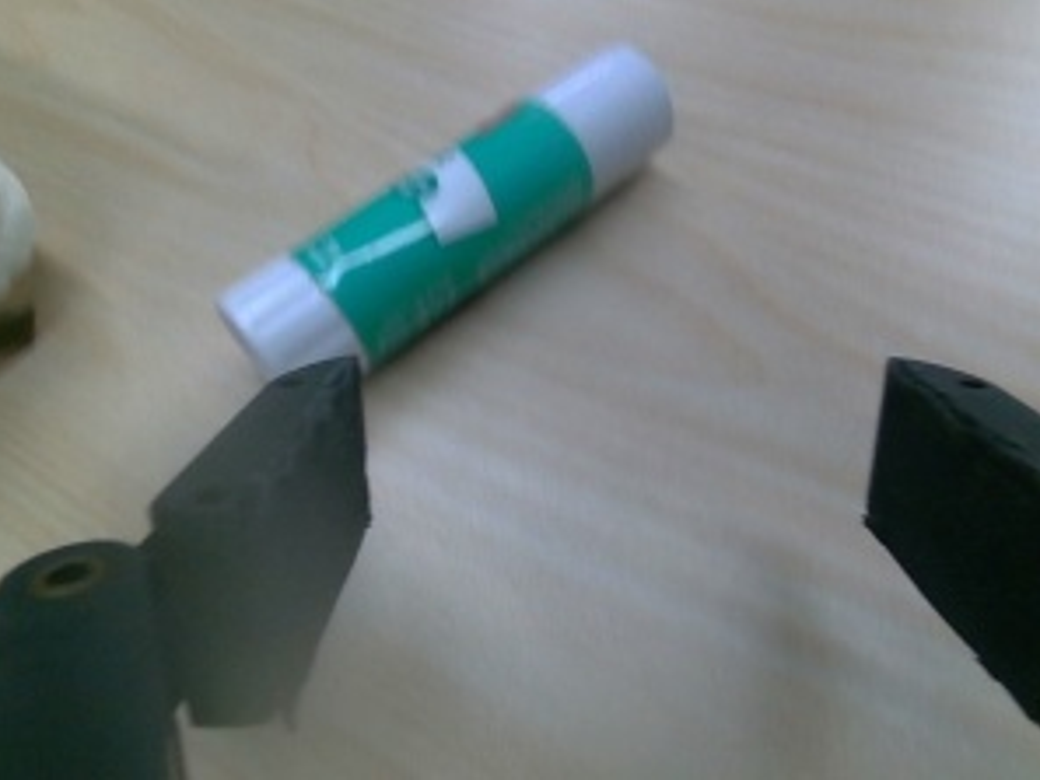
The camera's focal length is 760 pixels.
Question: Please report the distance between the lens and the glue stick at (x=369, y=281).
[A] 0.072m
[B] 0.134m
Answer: [B]

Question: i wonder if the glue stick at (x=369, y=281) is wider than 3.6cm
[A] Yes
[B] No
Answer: [B]

